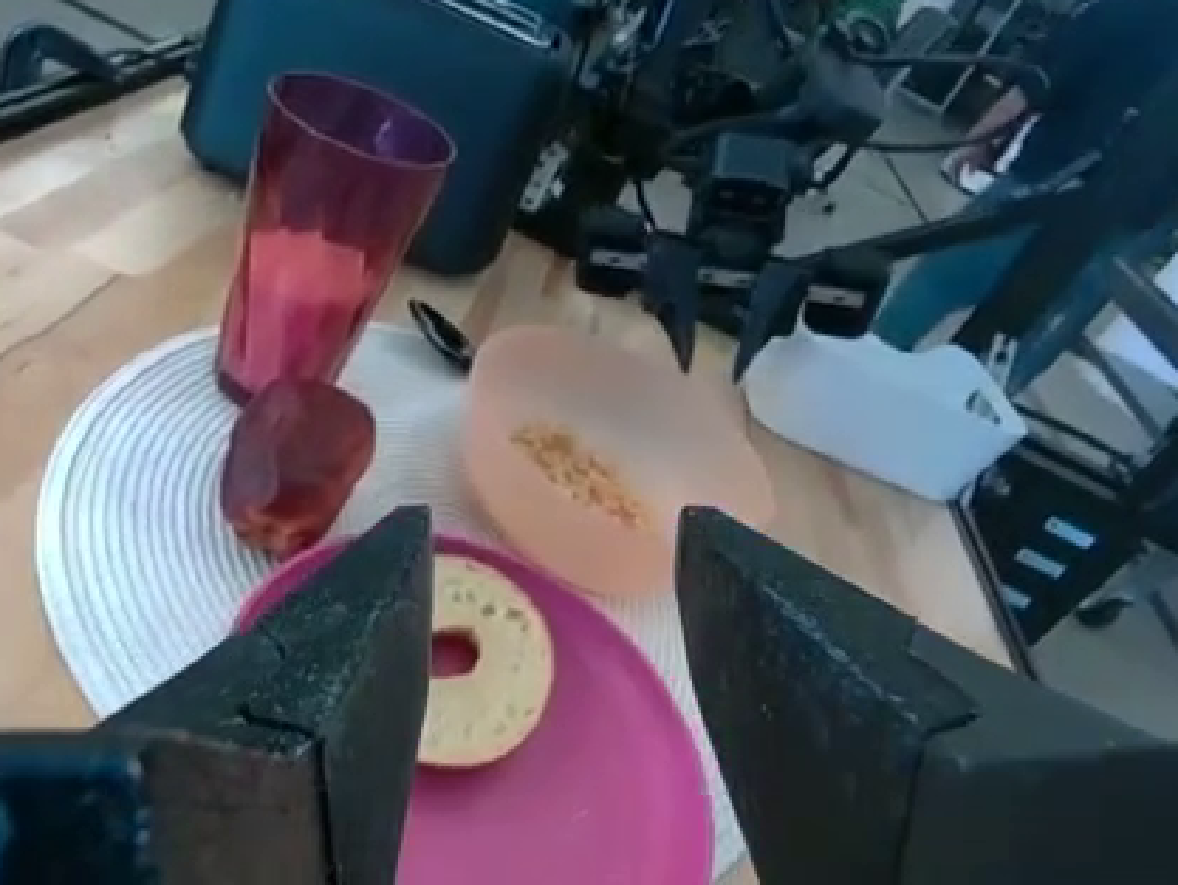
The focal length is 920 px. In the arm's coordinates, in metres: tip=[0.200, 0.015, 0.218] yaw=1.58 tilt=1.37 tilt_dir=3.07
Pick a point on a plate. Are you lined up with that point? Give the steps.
Plate: at (608, 745)
Going straight down, the gripper lands: below the image
Gap right in the image ~ 0.143 m
Gap up in the image ~ 0.161 m
Image right, in the arm's axes = (cos(yaw), sin(yaw)) = (cos(1.58), sin(1.58)) = (-0.009, 1.000)
Image up, in the arm's axes = (-sin(yaw), cos(yaw)) = (-1.000, -0.009)
Move = gap right * image right + gap up * image up = 0.143 * (-0.009, 1.000) + 0.161 * (-1.000, -0.009) = (-0.162, 0.142) m
Goal = tip + move = (0.200, 0.015) + (-0.162, 0.142) = (0.038, 0.157) m
Distance to move = sqrt((-0.162)**2 + 0.142**2) = 0.215 m
Lined up (within 0.02 m)? 0.215 >= 0.02, so no
